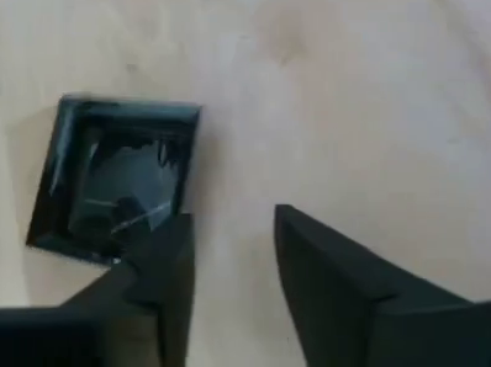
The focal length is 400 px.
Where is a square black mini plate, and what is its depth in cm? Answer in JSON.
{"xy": [114, 179], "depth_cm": 15.6}
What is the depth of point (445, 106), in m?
0.126
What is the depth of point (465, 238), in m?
0.117
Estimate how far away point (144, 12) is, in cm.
17.4
